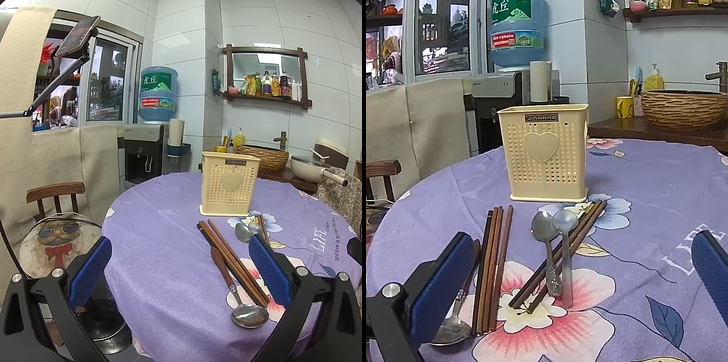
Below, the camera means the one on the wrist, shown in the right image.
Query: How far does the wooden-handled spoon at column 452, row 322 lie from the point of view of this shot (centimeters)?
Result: 20.5 cm
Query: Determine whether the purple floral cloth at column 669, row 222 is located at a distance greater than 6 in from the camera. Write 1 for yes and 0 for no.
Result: 1
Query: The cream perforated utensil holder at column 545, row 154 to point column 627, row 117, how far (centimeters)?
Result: 97.2 cm
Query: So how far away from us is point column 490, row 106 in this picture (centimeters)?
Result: 115.7 cm
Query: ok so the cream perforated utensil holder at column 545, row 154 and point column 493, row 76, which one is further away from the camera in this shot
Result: Point column 493, row 76
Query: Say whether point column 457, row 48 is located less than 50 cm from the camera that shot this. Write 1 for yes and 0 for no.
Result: 0
